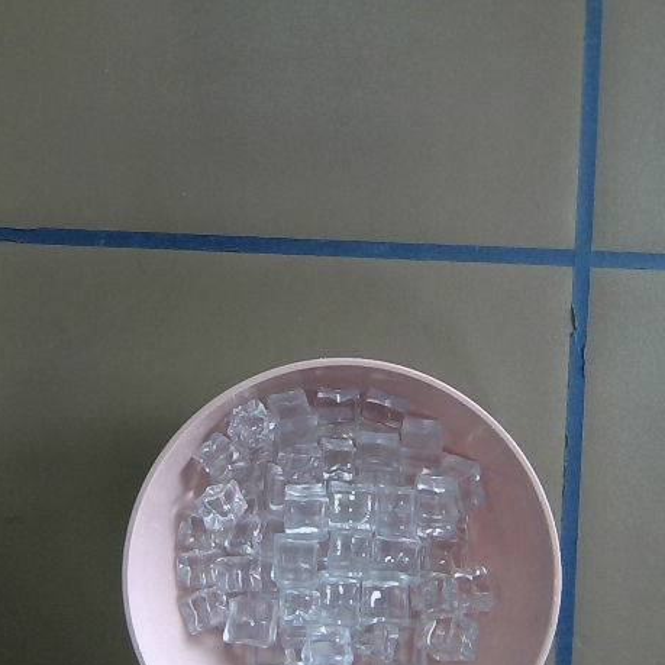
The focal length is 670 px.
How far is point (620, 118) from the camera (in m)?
0.402
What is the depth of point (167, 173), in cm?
40.5
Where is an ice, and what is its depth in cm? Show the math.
Position in the image: (251, 615)
Edge pixels: (248, 644), (254, 594)
Apparent size = sqrt((254 - 248)^2 + (644 - 594)^2) = 50 px
Physical size: about 2.6 cm
Depth = focal length * physical size / apparent size = 670 * 2.6 / 50 = 34.8 cm
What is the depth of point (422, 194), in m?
0.403
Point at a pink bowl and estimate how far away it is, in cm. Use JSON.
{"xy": [515, 539], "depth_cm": 33.6}
